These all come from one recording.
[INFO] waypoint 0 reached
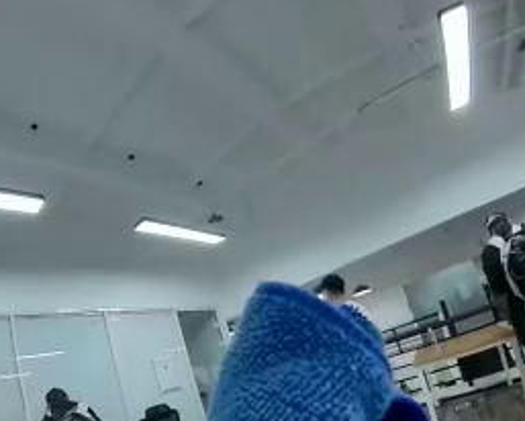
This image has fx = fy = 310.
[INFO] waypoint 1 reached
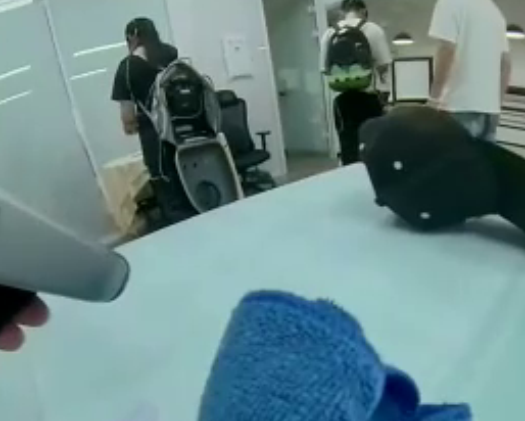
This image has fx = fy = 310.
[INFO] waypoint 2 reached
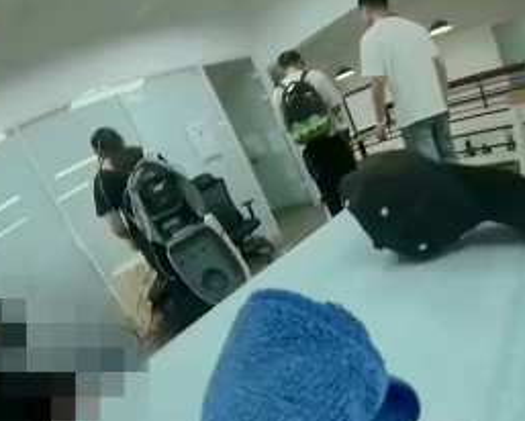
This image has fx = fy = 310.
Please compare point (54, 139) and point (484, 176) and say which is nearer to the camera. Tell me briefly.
Point (484, 176) is nearer the lens.

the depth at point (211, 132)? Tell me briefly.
Estimated at 11.9 ft.

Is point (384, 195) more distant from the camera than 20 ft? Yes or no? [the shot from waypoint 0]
No.

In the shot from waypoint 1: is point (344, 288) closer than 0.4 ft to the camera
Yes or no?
No.

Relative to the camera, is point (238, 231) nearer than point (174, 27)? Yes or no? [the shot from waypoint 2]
Yes.

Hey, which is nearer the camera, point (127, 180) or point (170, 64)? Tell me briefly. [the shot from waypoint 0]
It looks like point (170, 64) is nearer.

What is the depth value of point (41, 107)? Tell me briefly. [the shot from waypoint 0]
Looks like 7.9 ft.

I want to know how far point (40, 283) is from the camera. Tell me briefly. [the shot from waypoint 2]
Around 7.8 ft.

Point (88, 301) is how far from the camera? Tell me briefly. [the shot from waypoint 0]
I'd say 10.3 ft.

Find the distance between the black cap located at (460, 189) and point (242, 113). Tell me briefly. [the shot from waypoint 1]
My estimate is 10.1 ft.

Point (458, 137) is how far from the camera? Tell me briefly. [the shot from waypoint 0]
11.9 ft, roughly.

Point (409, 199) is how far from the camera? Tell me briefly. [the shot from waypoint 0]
The camera is 12.5 ft from point (409, 199).

